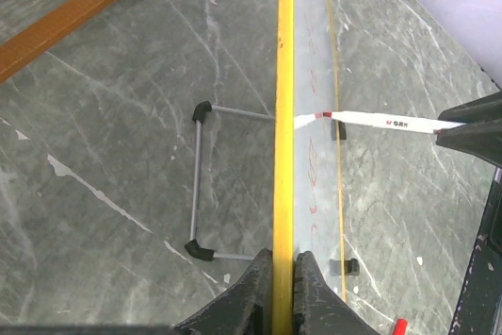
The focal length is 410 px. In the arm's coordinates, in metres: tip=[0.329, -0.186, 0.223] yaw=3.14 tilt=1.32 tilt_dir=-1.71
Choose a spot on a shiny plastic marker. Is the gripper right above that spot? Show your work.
Shiny plastic marker: pixel (371, 119)
Spot straight below the gripper: (167, 324)
Gap right in the picture ≈ 0.088 m
Gap up in the picture ≈ 0.126 m
Picture right, in the arm's axes = (cos(yaw), sin(yaw)) = (cos(3.14), sin(3.14)) = (-1.000, 0.002)
Picture up, in the arm's axes = (-sin(yaw), cos(yaw)) = (-0.002, -1.000)
Move = gap right × picture right + gap up × picture up = 0.088 × (-1.000, 0.002) + 0.126 × (-0.002, -1.000) = (-0.088, -0.126) m
Target = tip + move = (0.329, -0.186) + (-0.088, -0.126) = (0.241, -0.312) m
Distance to move = √((-0.088)² + (-0.126)²) = 0.154 m
Lined up (within 0.02 m)? 0.154 ≥ 0.02, so no
